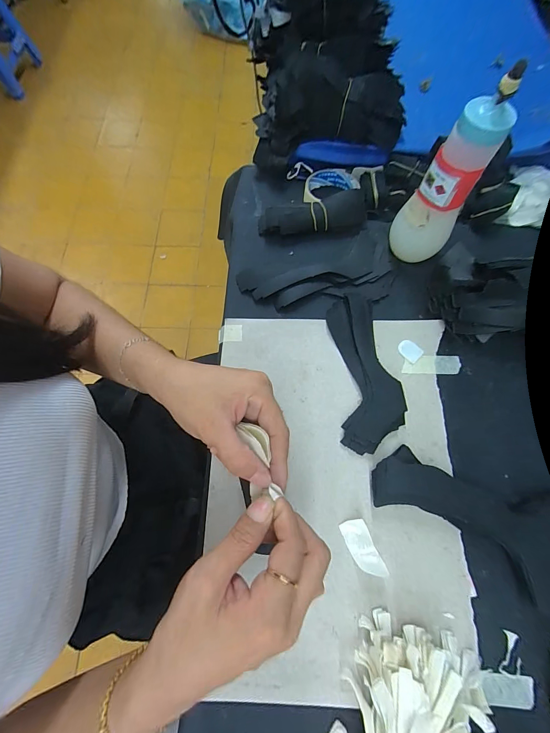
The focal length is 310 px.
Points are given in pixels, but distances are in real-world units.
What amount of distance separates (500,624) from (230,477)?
300 mm

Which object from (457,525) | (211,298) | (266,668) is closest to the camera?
(266,668)

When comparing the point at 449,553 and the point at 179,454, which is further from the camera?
the point at 179,454

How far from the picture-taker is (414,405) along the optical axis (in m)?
0.37

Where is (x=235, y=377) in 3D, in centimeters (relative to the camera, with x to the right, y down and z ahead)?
(-2.8, 0.8, 21.9)

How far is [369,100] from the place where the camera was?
415 millimetres

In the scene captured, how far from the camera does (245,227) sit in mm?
453

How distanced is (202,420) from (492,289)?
0.35 metres

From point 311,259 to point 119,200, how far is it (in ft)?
4.89

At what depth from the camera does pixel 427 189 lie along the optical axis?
338 mm

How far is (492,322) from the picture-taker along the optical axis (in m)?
0.36

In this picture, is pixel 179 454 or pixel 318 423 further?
pixel 179 454

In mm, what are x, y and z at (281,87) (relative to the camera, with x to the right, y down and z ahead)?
(9, -401, 439)

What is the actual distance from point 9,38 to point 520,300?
256.1 cm

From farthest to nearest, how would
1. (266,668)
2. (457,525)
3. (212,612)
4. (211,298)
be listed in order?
(211,298) > (457,525) > (266,668) > (212,612)

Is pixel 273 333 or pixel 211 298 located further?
pixel 211 298

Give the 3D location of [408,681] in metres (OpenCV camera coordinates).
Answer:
(0.111, 0.263, 0.254)

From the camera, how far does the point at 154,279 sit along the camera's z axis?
4.264 feet

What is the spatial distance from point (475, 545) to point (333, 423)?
0.617ft

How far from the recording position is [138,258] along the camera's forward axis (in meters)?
1.33

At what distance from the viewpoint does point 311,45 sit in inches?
17.76

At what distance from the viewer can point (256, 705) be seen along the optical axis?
10.98 inches

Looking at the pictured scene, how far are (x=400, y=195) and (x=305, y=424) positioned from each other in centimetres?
39.0
